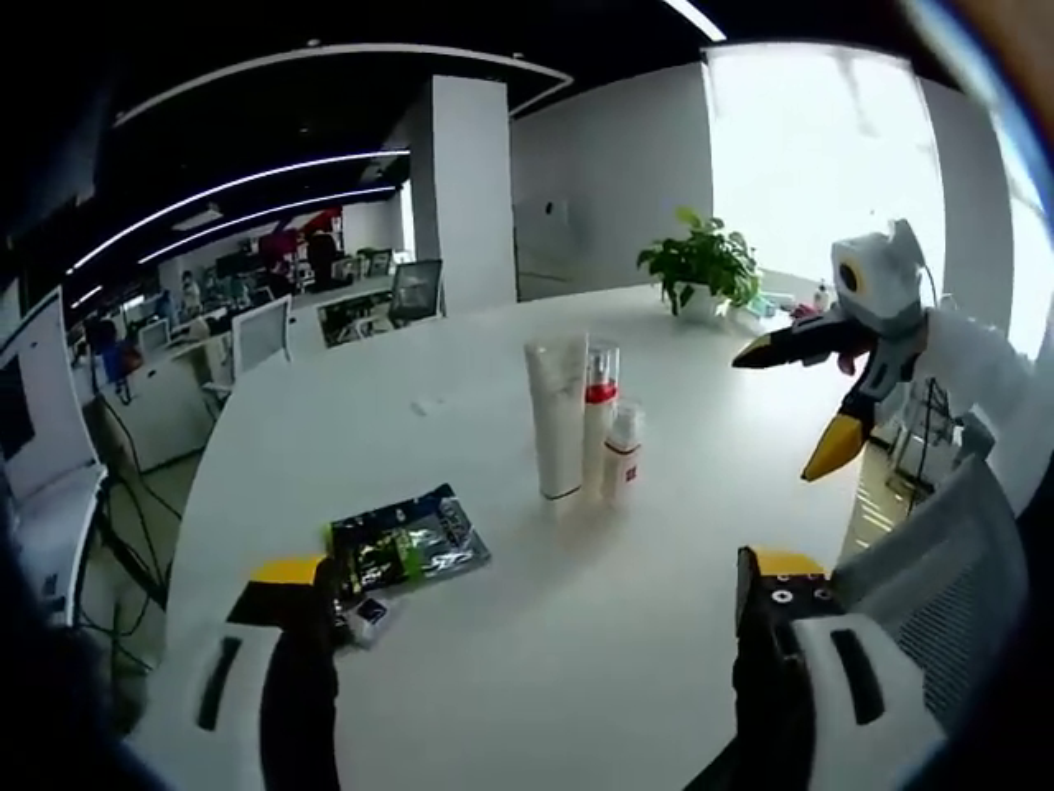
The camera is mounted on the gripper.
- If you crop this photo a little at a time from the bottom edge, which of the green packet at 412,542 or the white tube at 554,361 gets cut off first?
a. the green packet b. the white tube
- a. the green packet
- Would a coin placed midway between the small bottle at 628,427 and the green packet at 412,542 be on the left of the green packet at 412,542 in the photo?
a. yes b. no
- b. no
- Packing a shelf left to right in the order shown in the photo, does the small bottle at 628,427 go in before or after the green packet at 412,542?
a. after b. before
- a. after
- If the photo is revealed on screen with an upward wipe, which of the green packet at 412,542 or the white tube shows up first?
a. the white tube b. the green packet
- b. the green packet
